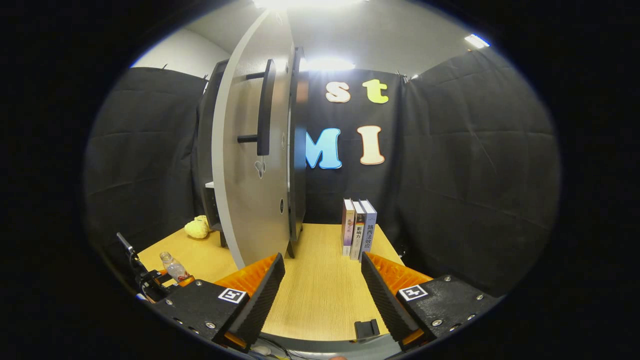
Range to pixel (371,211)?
52 centimetres
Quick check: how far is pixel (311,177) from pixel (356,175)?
28 centimetres
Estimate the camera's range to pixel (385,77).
95 centimetres
